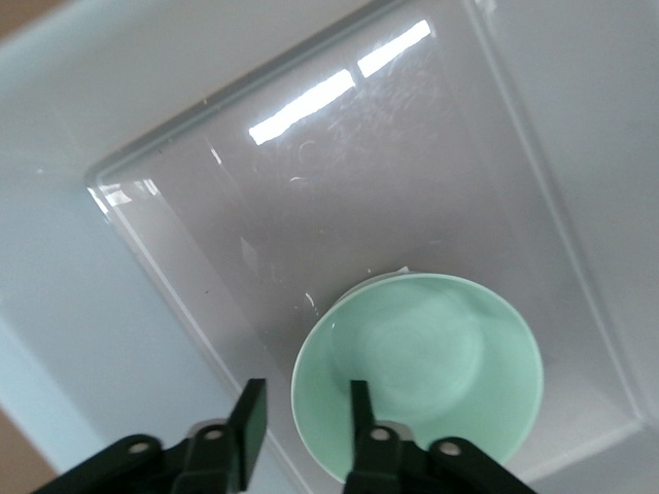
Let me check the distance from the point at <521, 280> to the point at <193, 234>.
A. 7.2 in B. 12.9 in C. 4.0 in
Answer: A
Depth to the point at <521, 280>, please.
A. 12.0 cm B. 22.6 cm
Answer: B
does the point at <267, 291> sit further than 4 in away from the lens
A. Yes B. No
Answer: A
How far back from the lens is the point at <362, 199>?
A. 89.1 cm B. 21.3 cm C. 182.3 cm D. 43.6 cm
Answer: B
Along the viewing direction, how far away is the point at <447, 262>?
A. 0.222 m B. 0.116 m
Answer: A
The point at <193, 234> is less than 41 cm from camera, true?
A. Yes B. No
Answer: A
